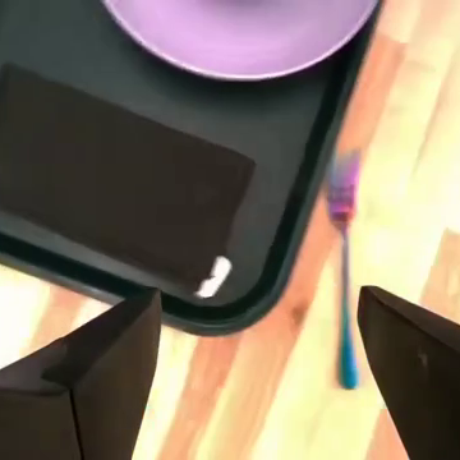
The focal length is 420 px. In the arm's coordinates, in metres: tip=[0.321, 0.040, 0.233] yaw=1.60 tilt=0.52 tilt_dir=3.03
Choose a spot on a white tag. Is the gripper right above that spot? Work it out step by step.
White tag: pixel (214, 277)
Where the gripper would land: (218, 305)
Gap right in the picture ≈ -0.003 m
Gap up in the picture ≈ 0.022 m
Picture right, in the arm's axes = (cos(yaw), sin(yaw)) = (cos(1.60), sin(1.60)) = (-0.029, 1.000)
Picture up, in the arm's axes = (-sin(yaw), cos(yaw)) = (-1.000, -0.029)
Move = gap right · picture right + gap up · picture up = -0.003 · (-0.029, 1.000) + 0.022 · (-1.000, -0.029) = (-0.022, -0.004) m
Target = tip + move = (0.321, 0.040) + (-0.022, -0.004) = (0.299, 0.036) m
Distance to move = √((-0.022)² + (-0.004)²) = 0.022 m
Lined up (within 0.02 m)? 0.022 ≥ 0.02, so no
